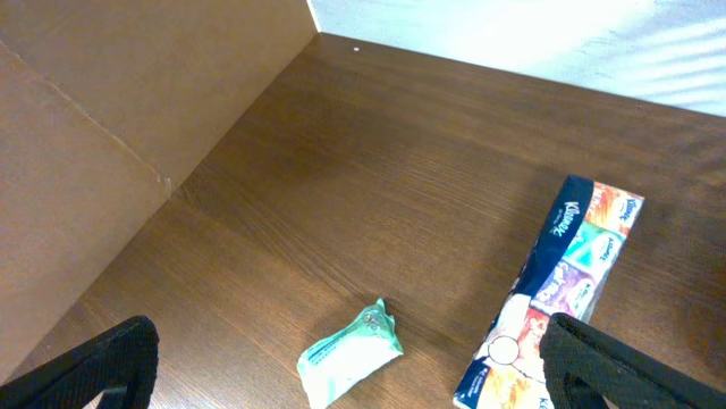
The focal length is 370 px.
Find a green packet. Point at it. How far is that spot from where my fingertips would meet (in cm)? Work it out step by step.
Where the fingertips would meet: at (360, 336), depth: about 9.5 cm
Green packet: at (346, 356), depth: about 37.2 cm
Ahead = object depth - fingertip depth = 37.2 - 9.5 = 27.7 cm
Right of the fingertips: about -1.7 cm
Down from the fingertips: about 11.8 cm
Distance = sqrt(ahead^2 + right^2 + down^2) = sqrt(27.7^2 + (-1.7)^2 + 11.8^2) = 30.2 cm
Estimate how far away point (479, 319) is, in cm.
39.8
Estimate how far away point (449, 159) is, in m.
0.513
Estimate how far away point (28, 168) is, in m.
0.429
